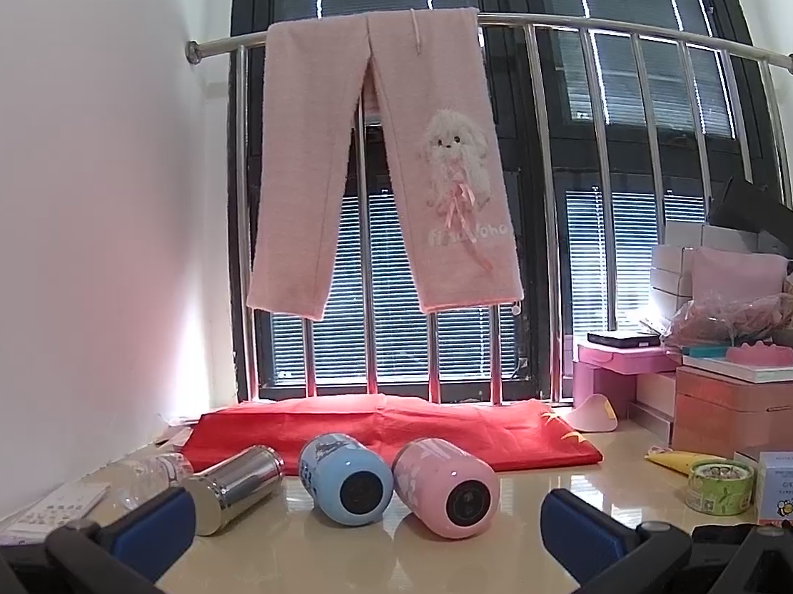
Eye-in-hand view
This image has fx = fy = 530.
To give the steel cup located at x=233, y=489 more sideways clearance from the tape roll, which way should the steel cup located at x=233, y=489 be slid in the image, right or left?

left

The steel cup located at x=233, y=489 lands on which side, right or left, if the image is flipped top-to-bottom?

left

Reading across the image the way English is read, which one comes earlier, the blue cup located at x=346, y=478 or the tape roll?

the blue cup

